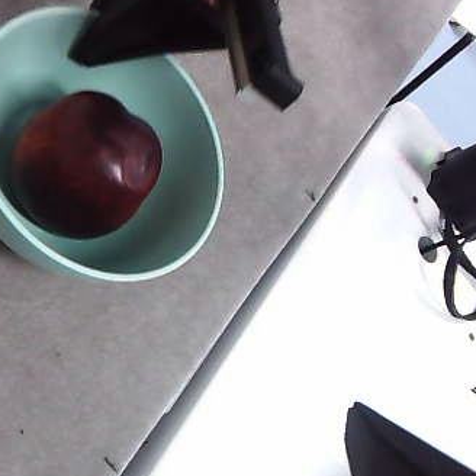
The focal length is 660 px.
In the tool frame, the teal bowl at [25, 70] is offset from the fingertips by 6 centimeters to the left, 5 centimeters up and 21 centimeters forward.
